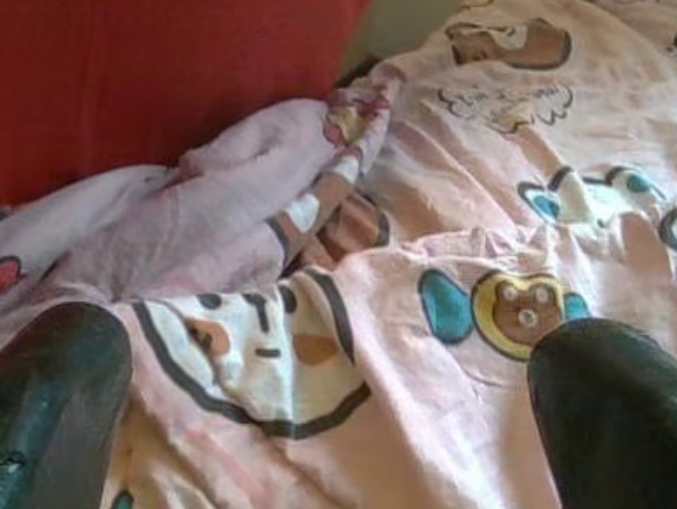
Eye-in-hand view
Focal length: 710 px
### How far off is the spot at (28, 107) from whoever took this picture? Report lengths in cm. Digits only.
41.0

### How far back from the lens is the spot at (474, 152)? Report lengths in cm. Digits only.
65.2

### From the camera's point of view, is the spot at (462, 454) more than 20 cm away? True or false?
true

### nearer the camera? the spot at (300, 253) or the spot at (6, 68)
spot at (6, 68)

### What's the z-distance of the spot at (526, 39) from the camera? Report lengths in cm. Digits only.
86.7

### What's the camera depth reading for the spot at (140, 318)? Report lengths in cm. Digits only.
35.1

